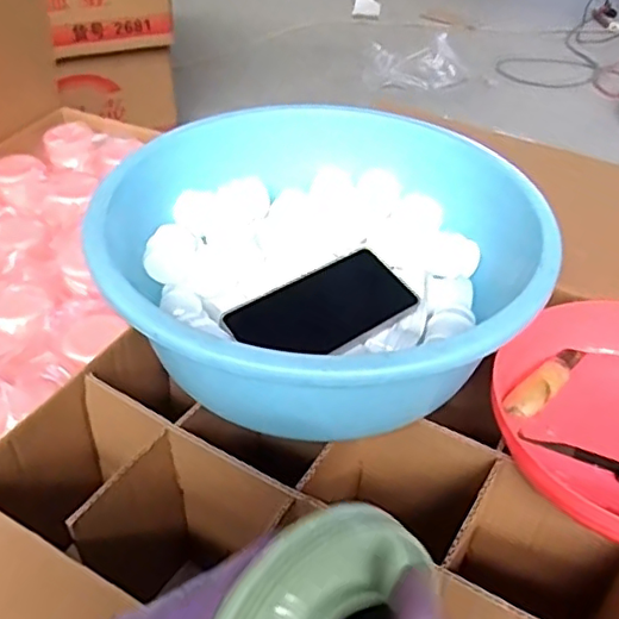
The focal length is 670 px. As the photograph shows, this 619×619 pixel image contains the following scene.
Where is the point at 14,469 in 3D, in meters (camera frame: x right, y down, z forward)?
(-0.227, 0.123, 0.520)

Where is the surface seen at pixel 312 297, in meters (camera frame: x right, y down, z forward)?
(0.002, -0.010, 0.550)

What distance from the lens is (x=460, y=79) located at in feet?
6.337

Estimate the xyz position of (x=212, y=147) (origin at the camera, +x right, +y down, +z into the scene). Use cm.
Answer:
(-9.2, -15.4, 63.7)

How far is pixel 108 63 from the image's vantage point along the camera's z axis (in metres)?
1.344

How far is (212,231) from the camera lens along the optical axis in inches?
24.38

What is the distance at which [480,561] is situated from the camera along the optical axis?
1.987 feet

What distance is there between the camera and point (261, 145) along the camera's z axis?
2.160 ft

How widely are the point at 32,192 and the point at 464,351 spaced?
0.781m

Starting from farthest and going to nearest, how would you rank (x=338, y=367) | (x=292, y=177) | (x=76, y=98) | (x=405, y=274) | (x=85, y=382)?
(x=76, y=98)
(x=292, y=177)
(x=405, y=274)
(x=85, y=382)
(x=338, y=367)

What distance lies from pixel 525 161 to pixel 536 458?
0.475 m

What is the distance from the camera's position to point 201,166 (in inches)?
25.00

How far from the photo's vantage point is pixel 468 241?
630 millimetres

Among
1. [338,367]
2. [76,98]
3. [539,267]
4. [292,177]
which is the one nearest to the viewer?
[338,367]

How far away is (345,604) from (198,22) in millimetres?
1833

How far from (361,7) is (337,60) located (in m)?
0.451

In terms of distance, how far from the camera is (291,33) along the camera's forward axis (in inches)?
76.73

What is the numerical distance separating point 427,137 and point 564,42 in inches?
72.14

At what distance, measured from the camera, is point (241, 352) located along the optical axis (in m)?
0.413

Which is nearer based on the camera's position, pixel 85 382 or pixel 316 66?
pixel 85 382

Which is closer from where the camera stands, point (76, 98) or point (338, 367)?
point (338, 367)

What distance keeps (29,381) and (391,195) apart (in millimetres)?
420

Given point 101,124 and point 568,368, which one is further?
point 101,124
